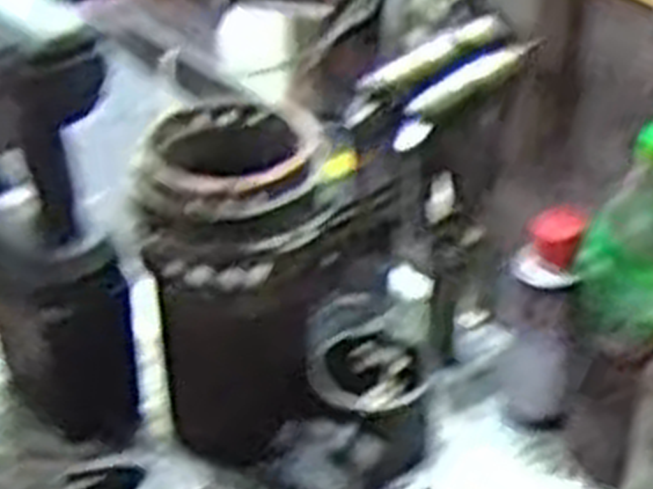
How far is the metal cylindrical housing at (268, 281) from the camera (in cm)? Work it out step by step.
Endpoints: (247, 99), (247, 467)
Physical span: about 25.9 cm
Apparent span = 467 - 99 = 368 px
Focal length: about 1300 px
Depth = focal length * physical span / apparent span = 1300 * 25.9 / 368 = 91.5 cm
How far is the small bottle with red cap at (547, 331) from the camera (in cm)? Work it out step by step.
Endpoints: (551, 206), (527, 430)
Physical span: about 15.9 cm
Apparent span = sqrt((551 - 527)^2 + (430 - 206)^2) = 225 px
Depth = focal length * physical span / apparent span = 1300 * 15.9 / 225 = 91.9 cm
